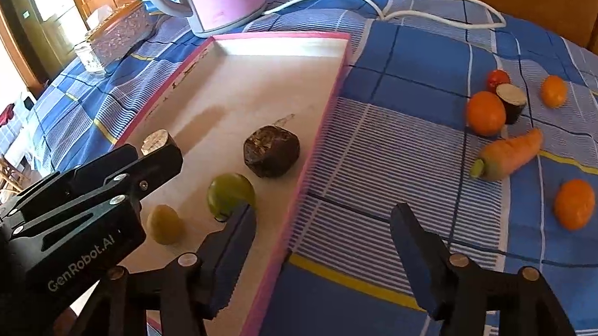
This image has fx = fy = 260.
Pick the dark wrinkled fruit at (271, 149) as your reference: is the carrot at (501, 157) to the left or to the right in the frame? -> Right
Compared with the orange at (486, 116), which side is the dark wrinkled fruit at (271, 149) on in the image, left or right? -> Left
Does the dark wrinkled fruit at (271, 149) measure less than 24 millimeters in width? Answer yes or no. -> No
